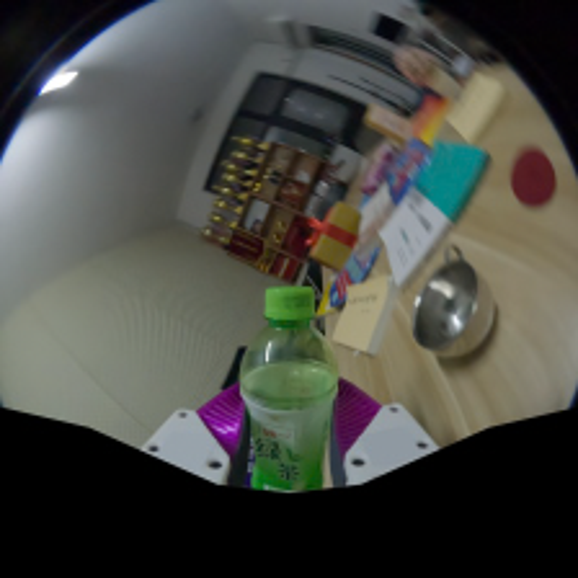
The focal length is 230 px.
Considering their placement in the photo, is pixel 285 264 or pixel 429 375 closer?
pixel 429 375

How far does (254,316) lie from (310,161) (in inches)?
83.59

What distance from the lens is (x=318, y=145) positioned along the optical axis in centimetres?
266.8

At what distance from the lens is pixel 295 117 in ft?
8.270

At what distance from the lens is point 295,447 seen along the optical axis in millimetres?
96

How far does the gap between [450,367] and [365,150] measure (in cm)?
275.9

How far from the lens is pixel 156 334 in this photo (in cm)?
152.0

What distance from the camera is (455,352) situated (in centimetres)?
13.9

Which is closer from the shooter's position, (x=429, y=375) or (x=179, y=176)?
(x=429, y=375)

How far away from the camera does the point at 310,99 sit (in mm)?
2364

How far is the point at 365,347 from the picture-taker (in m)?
0.348

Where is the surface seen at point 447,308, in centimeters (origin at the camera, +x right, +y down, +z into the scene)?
(14.0, 1.8, 16.4)

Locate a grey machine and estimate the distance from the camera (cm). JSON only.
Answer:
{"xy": [310, 109], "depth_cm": 243.9}

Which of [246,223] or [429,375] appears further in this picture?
[246,223]

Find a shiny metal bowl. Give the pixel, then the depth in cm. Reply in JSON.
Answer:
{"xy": [455, 310], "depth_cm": 15.9}

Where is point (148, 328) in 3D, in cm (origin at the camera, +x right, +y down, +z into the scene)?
(-113.1, 32.9, 151.6)

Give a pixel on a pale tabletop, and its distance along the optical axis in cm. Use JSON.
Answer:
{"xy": [388, 398], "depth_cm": 24.5}

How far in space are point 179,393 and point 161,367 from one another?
235 millimetres

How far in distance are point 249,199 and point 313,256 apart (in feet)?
8.419

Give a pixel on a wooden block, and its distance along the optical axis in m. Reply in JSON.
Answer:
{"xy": [365, 310], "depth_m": 0.412}

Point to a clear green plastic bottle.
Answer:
[287, 393]

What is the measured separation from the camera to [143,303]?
1686 millimetres
